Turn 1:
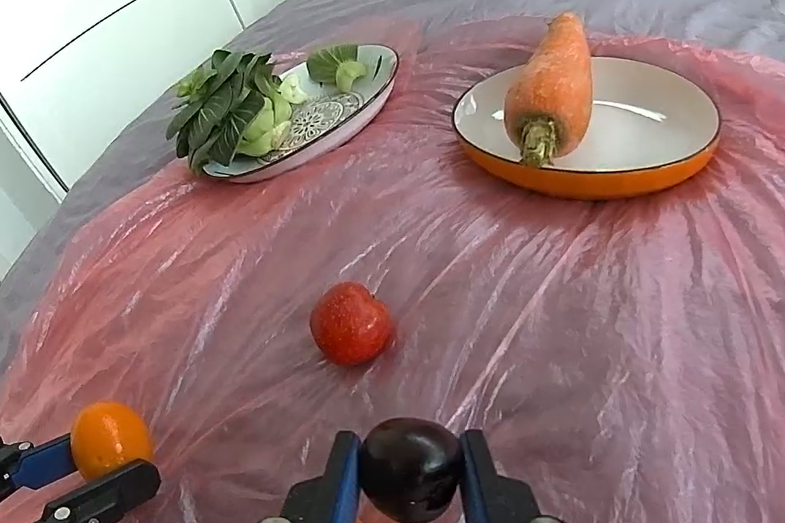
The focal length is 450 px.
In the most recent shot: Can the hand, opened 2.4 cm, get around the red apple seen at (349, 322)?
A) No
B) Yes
A

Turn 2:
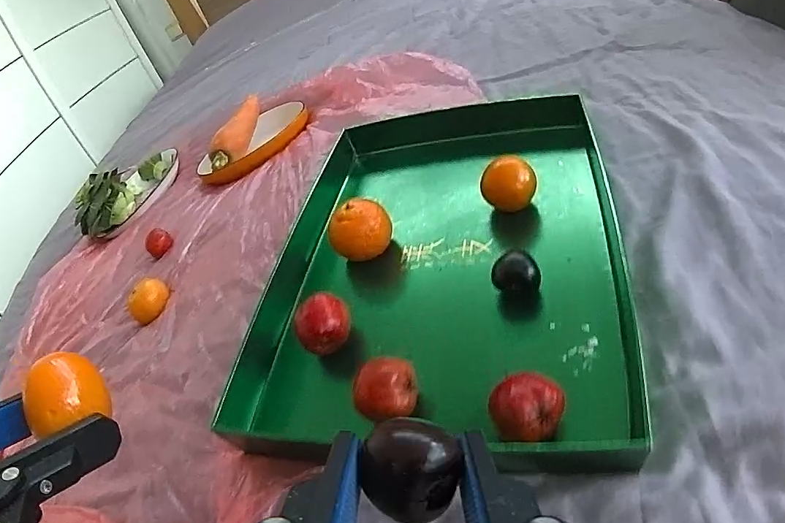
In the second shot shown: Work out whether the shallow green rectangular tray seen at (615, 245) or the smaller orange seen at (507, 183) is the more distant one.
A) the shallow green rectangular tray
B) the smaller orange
B

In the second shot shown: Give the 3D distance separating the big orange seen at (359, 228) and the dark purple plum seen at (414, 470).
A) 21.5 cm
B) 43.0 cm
A

